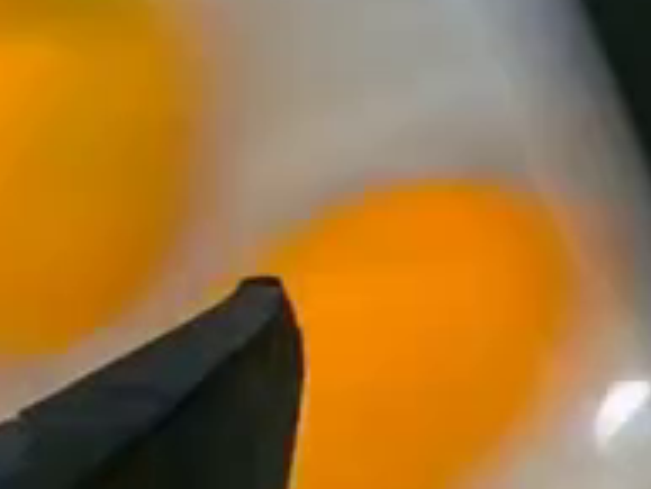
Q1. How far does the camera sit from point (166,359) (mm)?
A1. 92 mm

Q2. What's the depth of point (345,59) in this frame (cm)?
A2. 22.9 cm

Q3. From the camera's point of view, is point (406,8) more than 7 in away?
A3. yes

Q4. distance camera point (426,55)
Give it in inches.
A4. 9.0 in

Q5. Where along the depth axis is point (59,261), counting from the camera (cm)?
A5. 22.0 cm

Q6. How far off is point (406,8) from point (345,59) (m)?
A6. 0.016 m

